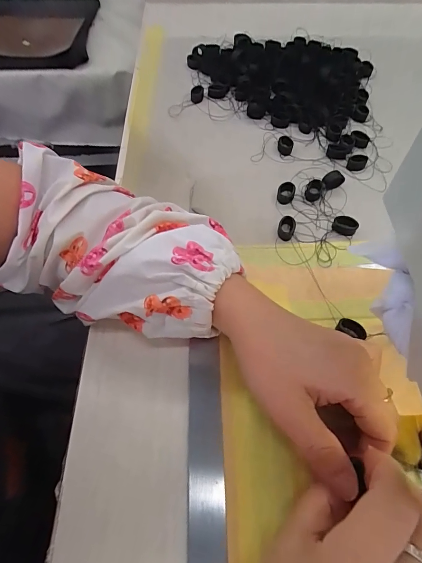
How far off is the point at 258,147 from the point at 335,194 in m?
0.097

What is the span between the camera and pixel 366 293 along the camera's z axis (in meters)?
0.265

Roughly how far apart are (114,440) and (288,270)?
0.586 ft

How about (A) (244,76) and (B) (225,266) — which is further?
(A) (244,76)

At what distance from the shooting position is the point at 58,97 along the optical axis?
1.968 feet

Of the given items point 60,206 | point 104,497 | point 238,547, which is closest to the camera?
point 238,547

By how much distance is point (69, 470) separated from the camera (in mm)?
221

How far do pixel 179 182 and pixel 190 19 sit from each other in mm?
394

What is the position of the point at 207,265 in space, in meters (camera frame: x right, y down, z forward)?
(-0.002, -0.010, 0.208)

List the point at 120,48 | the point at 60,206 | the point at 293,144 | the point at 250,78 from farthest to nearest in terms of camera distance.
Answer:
the point at 120,48 > the point at 250,78 > the point at 293,144 > the point at 60,206

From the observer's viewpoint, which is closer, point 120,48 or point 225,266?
point 225,266

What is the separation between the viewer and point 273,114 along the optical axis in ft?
1.242

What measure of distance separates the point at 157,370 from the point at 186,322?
0.053 meters

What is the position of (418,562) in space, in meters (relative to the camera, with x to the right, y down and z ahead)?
(0.081, 0.109, 0.133)

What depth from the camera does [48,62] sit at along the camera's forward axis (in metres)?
0.593

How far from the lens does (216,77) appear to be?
16.08 inches

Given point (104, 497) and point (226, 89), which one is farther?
point (226, 89)

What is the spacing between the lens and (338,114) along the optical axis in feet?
1.241

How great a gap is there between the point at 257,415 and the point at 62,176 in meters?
0.213

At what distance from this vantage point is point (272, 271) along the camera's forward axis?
0.919 ft

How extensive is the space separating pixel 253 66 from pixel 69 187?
0.290m

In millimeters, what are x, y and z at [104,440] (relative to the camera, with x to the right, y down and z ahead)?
(-70, 105, 229)

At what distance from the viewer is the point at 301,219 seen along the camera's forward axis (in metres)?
0.306
